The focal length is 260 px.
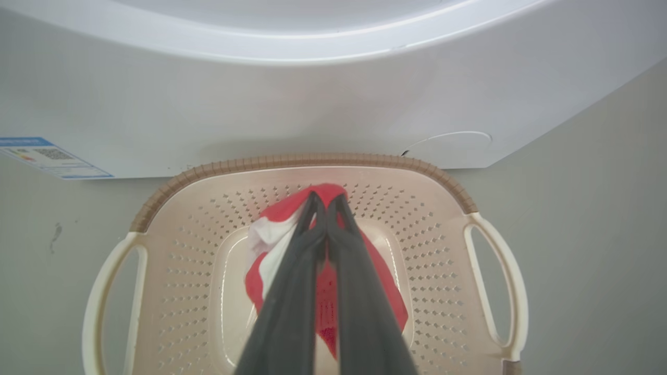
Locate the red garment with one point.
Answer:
[391, 291]

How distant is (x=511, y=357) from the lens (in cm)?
18.6

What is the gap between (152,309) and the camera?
0.208 meters

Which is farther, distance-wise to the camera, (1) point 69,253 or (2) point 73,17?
(1) point 69,253

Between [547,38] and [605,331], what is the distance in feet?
1.481

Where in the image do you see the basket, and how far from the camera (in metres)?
(312, 161), 0.247 metres

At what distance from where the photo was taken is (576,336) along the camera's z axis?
13.45 inches

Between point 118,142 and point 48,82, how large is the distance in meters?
0.086

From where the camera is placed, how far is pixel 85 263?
315mm

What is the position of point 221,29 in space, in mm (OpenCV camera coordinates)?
(-72, -98, 164)

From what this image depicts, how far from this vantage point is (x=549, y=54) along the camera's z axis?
176mm

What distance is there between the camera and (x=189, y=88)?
7.46 inches

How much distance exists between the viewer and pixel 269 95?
0.662 feet

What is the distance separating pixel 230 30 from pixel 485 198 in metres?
0.419

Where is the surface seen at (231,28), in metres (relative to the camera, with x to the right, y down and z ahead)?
(-0.065, -0.099, 0.165)

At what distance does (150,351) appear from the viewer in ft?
0.648

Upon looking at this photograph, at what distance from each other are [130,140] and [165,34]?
0.142 metres

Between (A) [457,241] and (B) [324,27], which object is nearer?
(B) [324,27]

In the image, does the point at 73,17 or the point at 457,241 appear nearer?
the point at 73,17
